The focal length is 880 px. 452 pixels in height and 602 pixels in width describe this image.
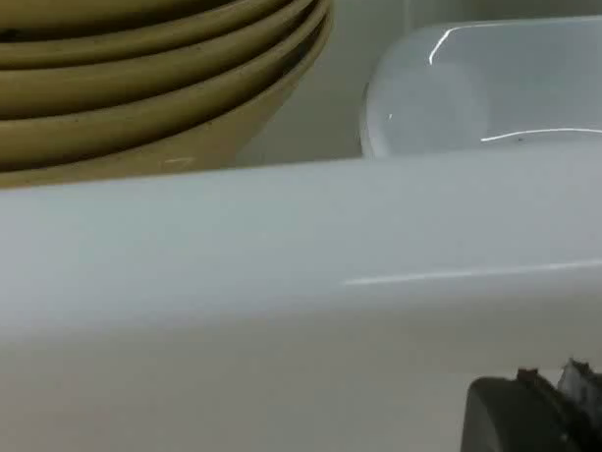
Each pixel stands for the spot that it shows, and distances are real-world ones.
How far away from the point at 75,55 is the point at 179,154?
37 millimetres

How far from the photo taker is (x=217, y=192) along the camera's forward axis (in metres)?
0.099

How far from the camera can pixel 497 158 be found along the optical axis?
10.8 centimetres

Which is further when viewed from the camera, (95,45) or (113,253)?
(95,45)

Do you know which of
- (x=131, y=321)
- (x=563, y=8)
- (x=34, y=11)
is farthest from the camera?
(x=563, y=8)

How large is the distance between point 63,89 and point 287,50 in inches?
2.51

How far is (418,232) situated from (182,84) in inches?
4.63

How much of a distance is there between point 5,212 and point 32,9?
0.096 meters

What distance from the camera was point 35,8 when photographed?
0.178 metres

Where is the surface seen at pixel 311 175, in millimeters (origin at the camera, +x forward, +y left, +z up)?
(102, -1, 6)

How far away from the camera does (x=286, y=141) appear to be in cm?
35.8

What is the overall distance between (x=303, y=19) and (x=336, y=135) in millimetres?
129

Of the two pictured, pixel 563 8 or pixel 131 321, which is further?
pixel 563 8

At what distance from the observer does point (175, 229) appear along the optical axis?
0.095m

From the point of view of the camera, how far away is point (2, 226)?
0.094 m

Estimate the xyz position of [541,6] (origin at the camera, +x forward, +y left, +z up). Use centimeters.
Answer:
(40.9, -10.6, 9.8)

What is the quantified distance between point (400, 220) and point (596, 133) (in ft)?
0.558

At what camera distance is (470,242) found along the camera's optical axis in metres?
0.097

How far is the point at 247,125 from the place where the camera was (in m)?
0.224

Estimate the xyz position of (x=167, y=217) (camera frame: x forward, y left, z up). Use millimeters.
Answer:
(96, 15, 1)

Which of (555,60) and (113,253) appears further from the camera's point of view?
(555,60)

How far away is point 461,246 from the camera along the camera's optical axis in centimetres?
9.7

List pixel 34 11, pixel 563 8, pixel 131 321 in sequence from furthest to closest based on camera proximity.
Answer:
pixel 563 8 > pixel 34 11 > pixel 131 321
